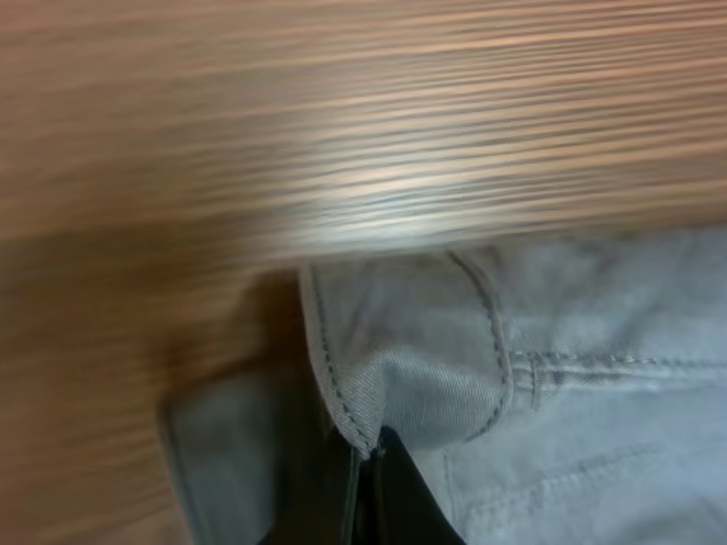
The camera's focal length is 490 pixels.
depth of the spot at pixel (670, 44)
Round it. 18 centimetres
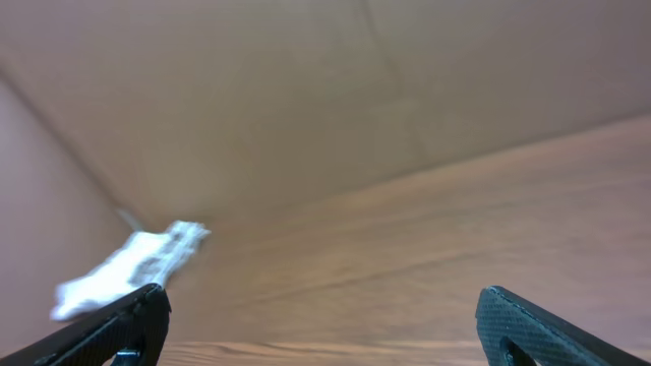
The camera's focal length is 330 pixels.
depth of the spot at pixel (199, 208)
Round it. 88 centimetres
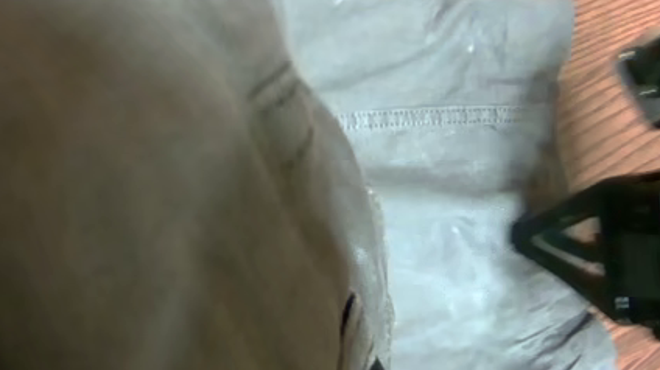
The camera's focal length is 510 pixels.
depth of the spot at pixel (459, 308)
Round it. 27 centimetres
